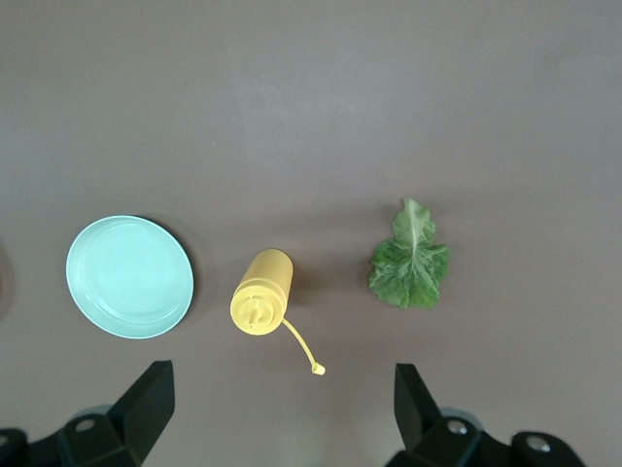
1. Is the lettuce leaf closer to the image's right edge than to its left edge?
Yes
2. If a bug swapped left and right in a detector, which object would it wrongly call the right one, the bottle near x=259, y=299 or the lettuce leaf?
The bottle
